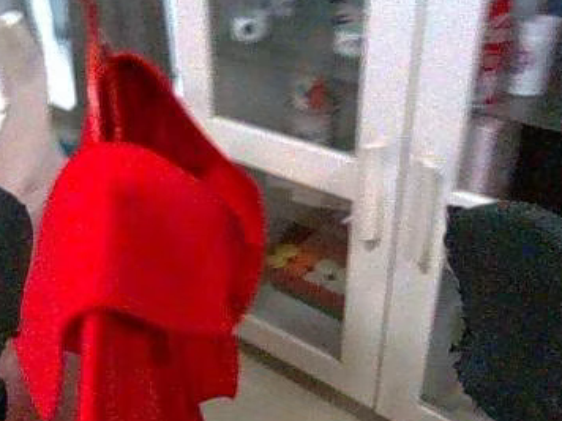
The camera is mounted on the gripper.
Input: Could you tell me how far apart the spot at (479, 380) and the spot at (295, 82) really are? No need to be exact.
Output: 34 inches
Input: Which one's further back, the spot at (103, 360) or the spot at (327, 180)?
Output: the spot at (327, 180)
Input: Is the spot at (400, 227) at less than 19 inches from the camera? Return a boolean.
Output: false
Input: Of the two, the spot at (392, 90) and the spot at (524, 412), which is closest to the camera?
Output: the spot at (524, 412)
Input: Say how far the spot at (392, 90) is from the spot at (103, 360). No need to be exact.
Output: 26 inches
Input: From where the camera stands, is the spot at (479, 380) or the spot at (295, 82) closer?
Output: the spot at (479, 380)
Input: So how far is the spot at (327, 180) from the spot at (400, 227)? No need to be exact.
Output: 5 inches
